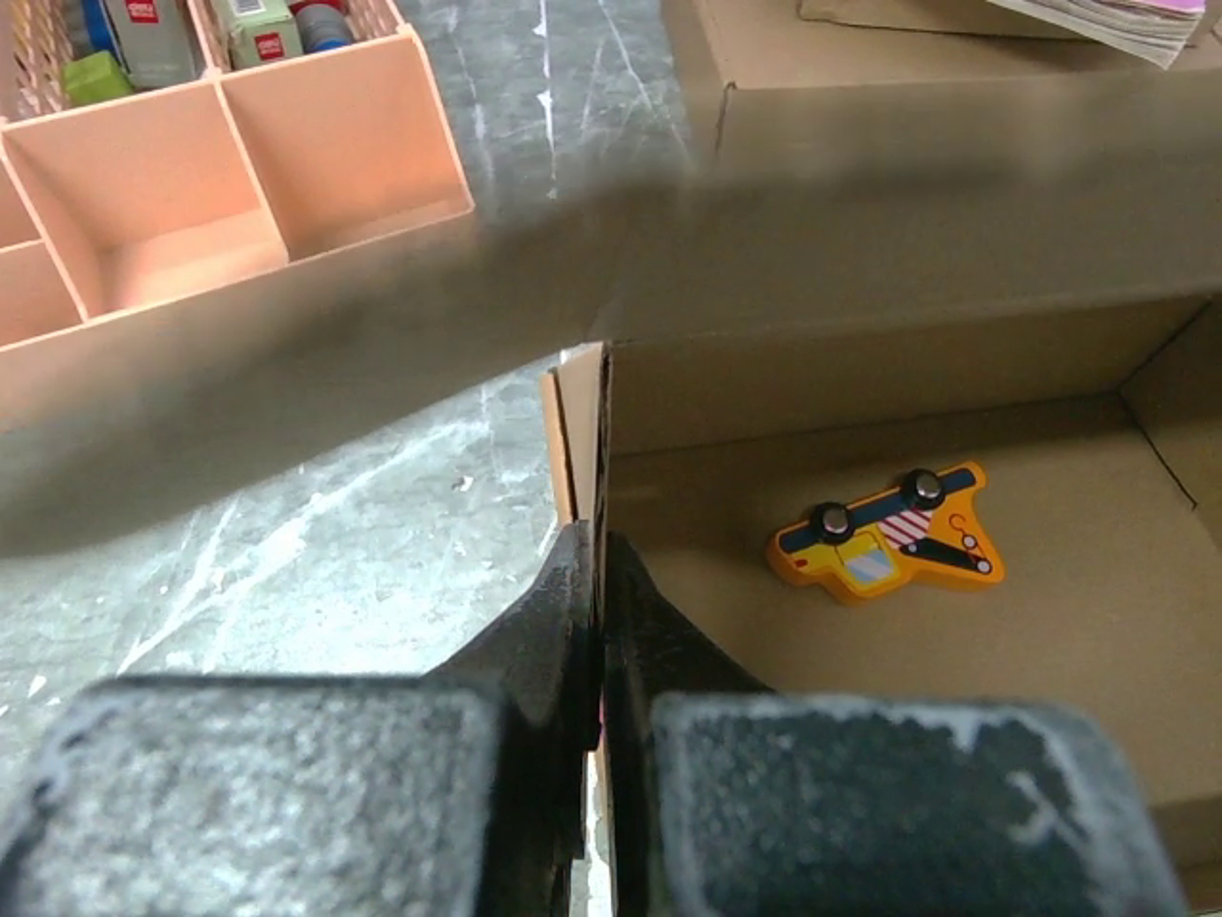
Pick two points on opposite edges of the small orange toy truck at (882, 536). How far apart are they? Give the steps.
Physical size: about 8.0 cm
Edges: (769, 550), (977, 525)
Size in pixels = sqrt((977 - 769)^2 + (550 - 525)^2) = 209 px
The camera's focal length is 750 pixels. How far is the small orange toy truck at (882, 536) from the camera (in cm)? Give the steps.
Depth = focal length * physical size / size in pixels = 750 * 8.0 / 209 = 28.7 cm
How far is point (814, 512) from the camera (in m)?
0.27
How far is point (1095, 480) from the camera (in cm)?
30.4
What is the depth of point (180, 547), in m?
0.29
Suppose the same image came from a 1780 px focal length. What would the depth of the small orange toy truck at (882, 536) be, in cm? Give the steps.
Depth = focal length * physical size / size in pixels = 1780 * 8.0 / 209 = 68.1 cm
